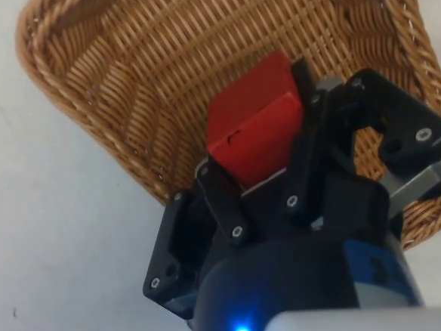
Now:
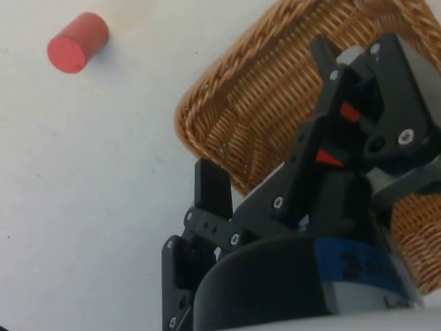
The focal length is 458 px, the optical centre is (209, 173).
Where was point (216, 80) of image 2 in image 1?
out of view
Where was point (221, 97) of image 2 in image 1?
[92, 16]
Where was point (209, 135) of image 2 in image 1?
[71, 69]
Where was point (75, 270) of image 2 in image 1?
out of view
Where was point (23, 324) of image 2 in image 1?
out of view
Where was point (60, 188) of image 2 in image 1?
out of view
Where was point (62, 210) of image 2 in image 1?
out of view
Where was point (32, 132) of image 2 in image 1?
out of view
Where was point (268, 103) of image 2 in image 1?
[159, 35]
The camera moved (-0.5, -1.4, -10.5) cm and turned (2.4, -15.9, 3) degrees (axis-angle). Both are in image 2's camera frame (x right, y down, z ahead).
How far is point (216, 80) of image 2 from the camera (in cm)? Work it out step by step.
Same point in image 1: out of view, so can't triangulate
Depth by eye: about 33.4 cm
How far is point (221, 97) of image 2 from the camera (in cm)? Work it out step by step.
Same point in image 1: (92, 16)
Lens distortion: small
With the camera's turn undone = (92, 16) rotated by (-2.4, 15.9, -3) degrees = (215, 45)
Parallax in y = 45 - 97 = -52 px
Pixels from centre = 45 - 173 = -128 px
Depth = (focal length * move down - pixels from centre * move ahead) / parallax = (458 * (-1.4) - (-128) * (-10.5)) / (-52) = (-641.2 - 1344) / (-52) = -1985.2 / (-52) = 38.2 cm
